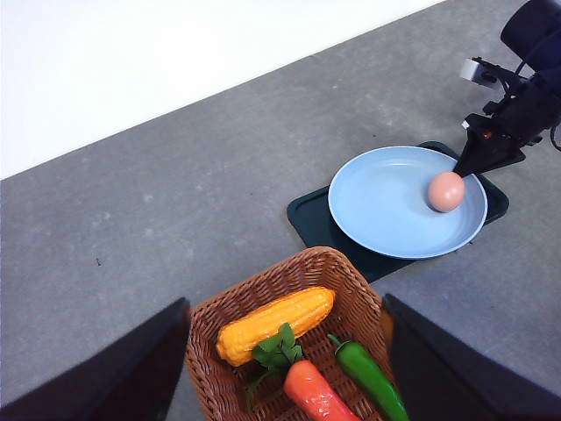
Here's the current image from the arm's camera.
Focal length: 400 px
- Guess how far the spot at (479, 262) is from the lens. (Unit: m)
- Close to 0.500 m.
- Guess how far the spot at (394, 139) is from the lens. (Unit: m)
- Close to 0.670 m.
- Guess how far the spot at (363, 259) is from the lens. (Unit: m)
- Close to 0.519 m.
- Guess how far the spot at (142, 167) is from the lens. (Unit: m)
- Close to 0.699 m.
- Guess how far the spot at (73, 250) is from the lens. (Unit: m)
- Close to 0.592 m.
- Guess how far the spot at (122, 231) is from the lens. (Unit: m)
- Close to 0.605 m.
